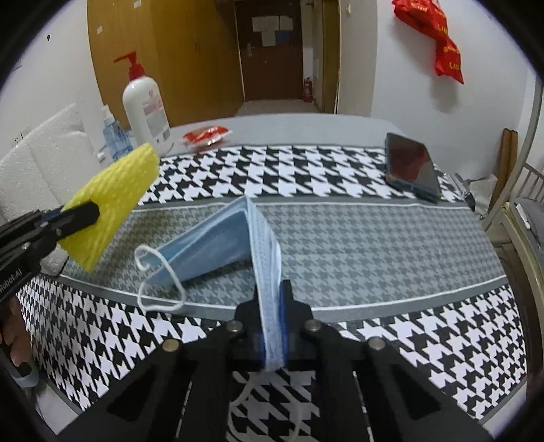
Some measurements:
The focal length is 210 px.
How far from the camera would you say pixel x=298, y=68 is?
Roughly 269.6 cm.
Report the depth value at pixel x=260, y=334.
Roughly 7.3 cm.
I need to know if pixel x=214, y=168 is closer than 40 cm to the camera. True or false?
True.
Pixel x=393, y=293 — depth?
Roughly 13.0 cm.
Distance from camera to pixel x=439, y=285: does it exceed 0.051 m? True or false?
True.
